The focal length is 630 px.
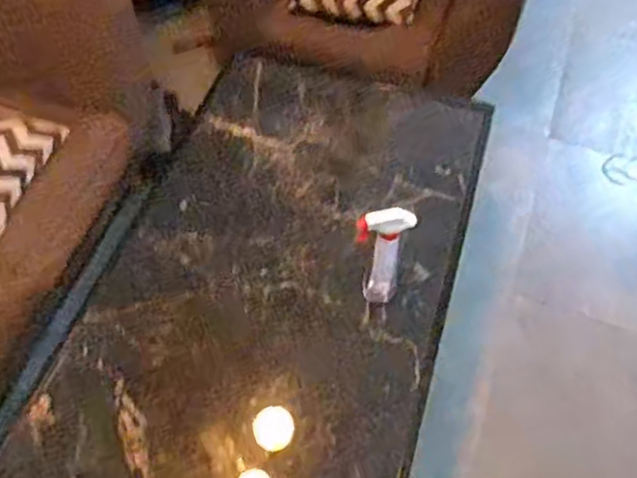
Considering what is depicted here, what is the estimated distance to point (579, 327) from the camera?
186.6 cm

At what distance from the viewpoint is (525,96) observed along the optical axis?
2.008m

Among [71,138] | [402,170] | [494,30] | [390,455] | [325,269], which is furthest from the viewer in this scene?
[494,30]

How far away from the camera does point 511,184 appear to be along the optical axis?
6.905 ft

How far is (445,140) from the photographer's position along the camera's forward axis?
1321 millimetres

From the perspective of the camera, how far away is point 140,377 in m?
1.062

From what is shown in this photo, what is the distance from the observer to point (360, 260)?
120.1 centimetres

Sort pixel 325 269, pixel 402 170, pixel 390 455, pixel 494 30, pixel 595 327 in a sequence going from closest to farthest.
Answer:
1. pixel 390 455
2. pixel 325 269
3. pixel 402 170
4. pixel 494 30
5. pixel 595 327

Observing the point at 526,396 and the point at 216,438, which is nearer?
the point at 216,438

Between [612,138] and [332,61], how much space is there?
2.943ft

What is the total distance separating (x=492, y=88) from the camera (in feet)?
6.733

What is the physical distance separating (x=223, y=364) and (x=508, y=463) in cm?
91.2

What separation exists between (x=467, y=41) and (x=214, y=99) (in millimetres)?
718

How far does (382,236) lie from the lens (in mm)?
1025

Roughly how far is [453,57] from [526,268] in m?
0.657

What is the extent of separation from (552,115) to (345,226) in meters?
1.101

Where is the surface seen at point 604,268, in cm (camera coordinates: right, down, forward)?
(88.8, 8.7, 199.9)

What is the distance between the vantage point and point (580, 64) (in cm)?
204.3

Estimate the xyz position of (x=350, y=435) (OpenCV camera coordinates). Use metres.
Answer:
(0.050, 0.313, 1.039)

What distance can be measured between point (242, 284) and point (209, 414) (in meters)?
0.231

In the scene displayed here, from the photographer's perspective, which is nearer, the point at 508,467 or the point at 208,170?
the point at 208,170

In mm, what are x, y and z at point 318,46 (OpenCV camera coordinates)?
(0, -583, 1872)

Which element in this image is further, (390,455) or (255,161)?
(255,161)
